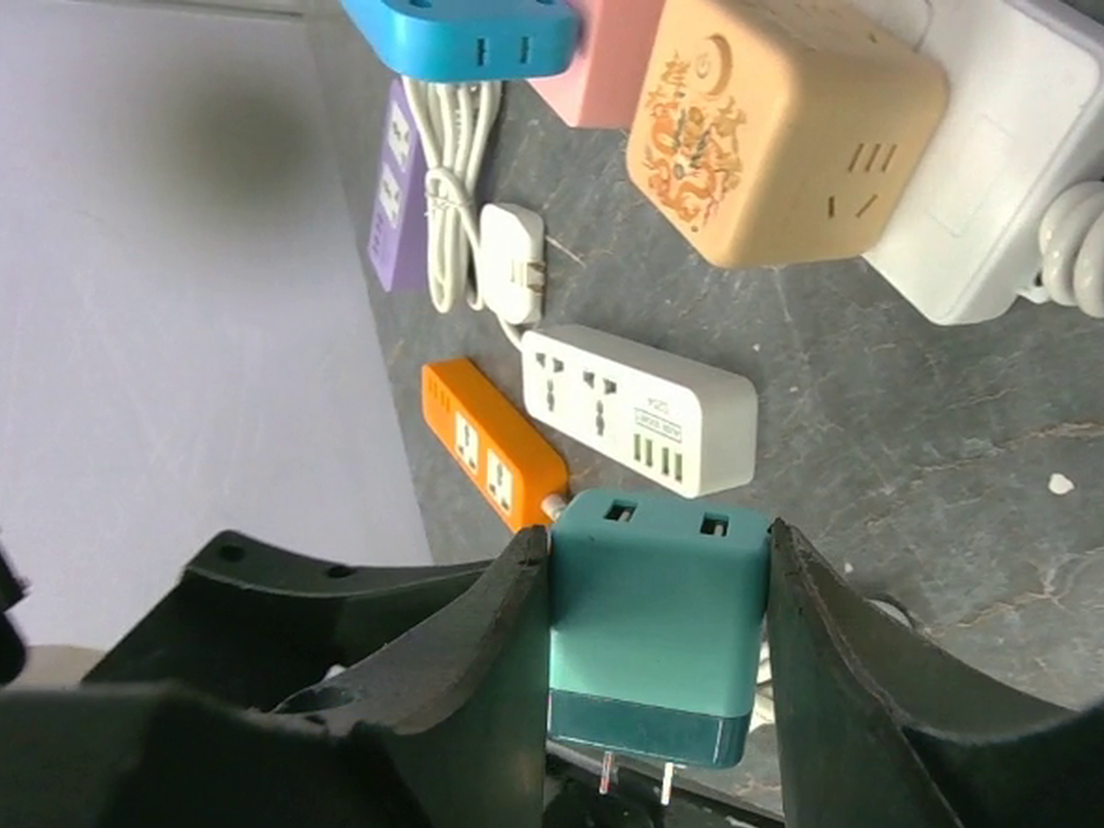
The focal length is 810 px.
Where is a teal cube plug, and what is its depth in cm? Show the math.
Position in the image: (658, 556)
Opposite edges: (639, 753), (665, 496)
Size in pixels = sqrt((665 - 639)^2 + (753 - 496)^2) = 258 px
True size: about 4.7 cm
Depth = focal length * true size / size in pixels = 810 * 4.7 / 258 = 14.8 cm
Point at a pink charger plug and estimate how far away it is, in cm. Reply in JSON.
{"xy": [593, 94], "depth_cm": 24.5}
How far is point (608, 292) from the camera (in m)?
0.42
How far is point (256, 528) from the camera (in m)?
0.75
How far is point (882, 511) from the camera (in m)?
0.30
